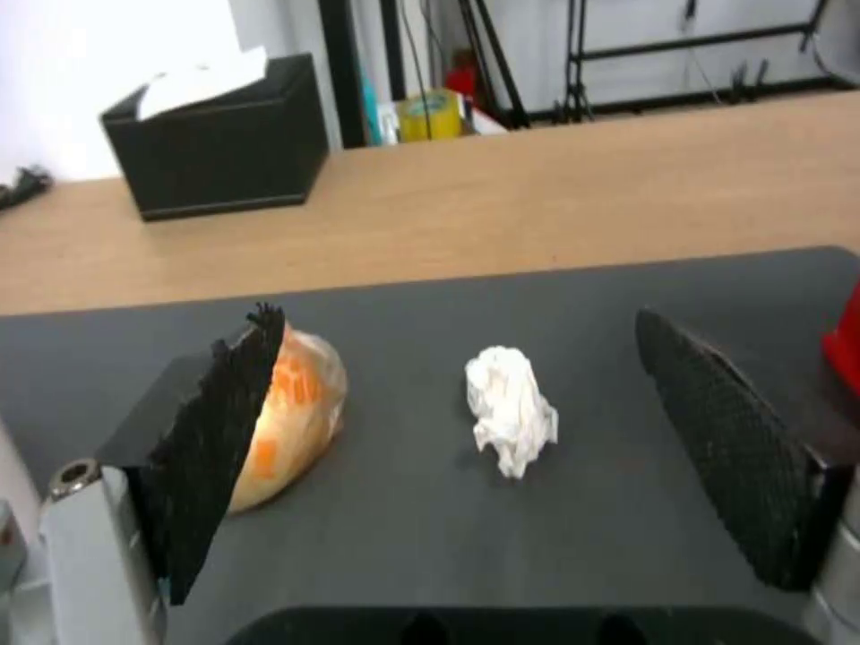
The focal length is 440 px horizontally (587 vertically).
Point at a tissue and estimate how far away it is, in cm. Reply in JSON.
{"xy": [510, 407], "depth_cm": 22.6}
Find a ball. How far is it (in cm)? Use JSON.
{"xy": [290, 417], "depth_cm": 22.8}
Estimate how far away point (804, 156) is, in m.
0.420
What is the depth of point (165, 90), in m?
0.445
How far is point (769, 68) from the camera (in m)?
2.419
